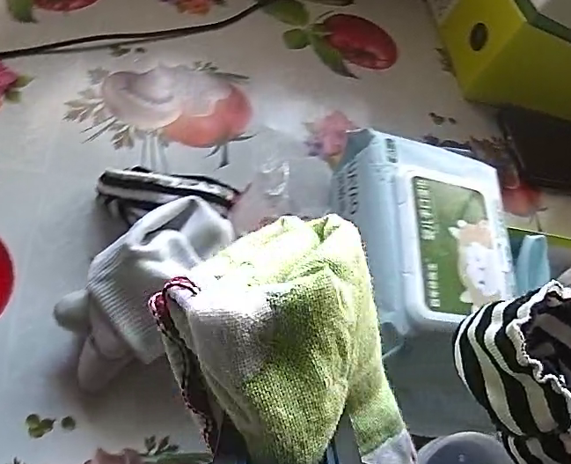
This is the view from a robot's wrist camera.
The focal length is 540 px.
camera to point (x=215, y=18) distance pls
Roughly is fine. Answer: 0.40m or so.
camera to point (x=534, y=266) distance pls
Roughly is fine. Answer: 0.32m or so.
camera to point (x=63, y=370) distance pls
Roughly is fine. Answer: 0.25m or so.
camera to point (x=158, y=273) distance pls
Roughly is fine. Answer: 0.24m or so.
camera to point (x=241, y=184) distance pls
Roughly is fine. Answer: 0.33m or so.
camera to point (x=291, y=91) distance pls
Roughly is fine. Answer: 0.38m or so.
